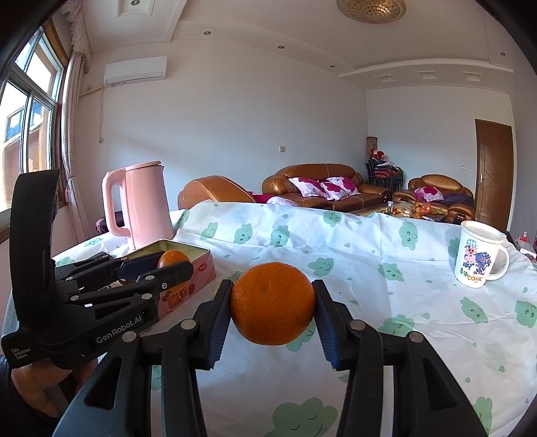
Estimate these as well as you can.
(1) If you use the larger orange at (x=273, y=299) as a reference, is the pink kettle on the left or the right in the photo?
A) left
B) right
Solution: A) left
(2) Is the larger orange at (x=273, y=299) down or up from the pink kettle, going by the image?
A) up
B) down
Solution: B) down
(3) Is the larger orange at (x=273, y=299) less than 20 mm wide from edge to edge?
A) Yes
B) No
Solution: B) No
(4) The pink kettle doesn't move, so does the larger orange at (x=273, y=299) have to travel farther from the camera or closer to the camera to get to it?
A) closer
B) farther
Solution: B) farther
